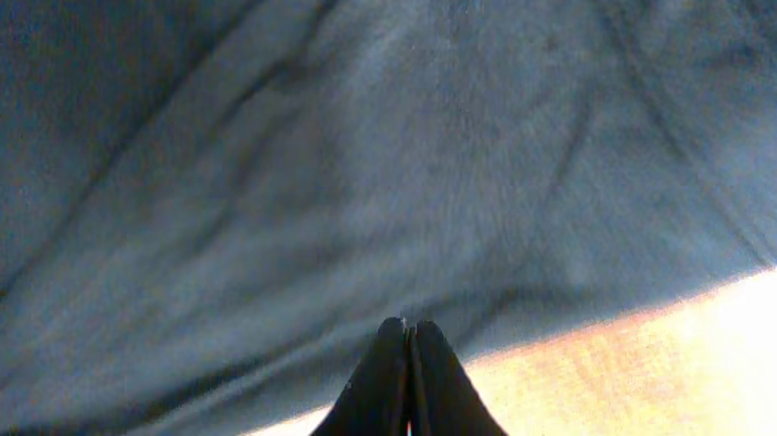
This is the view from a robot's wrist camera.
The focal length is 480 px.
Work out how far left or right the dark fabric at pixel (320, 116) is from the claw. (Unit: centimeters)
2.9 centimeters left
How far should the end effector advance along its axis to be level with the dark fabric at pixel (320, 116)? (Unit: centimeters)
8.0 centimeters
